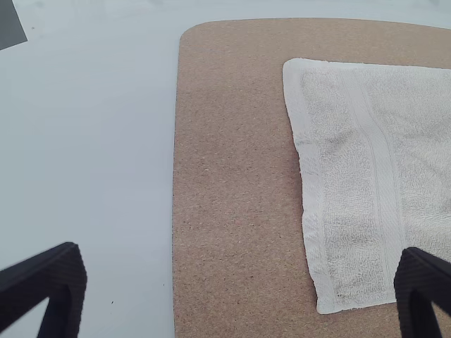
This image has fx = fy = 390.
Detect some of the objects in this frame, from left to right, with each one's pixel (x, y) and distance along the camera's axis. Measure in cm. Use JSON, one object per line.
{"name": "brown cork board", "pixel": [239, 267], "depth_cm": 28.8}
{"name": "white towel", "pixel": [373, 142], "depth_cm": 34.7}

